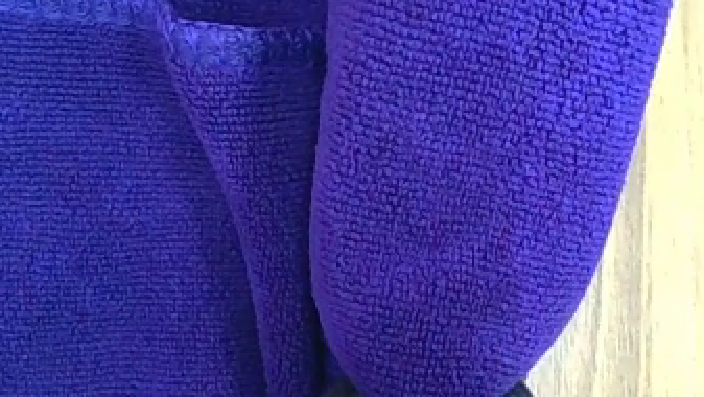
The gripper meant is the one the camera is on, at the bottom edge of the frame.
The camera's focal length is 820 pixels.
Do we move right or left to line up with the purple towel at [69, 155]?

My answer: left.

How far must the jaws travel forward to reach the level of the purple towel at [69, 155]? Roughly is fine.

Close to 0.02 m.

